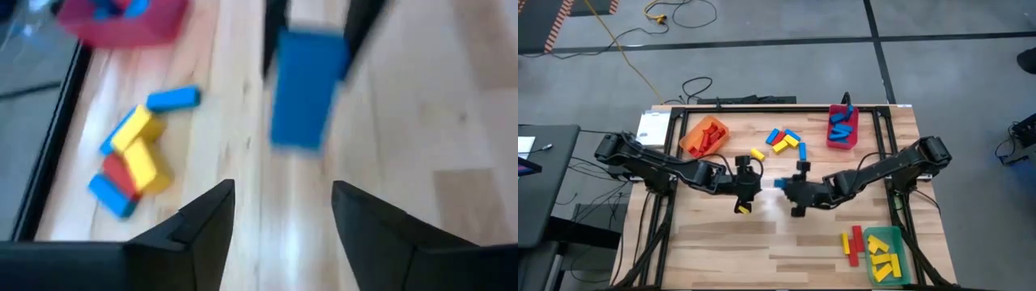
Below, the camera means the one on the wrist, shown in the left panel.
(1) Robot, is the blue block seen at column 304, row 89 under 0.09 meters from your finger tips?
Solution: yes
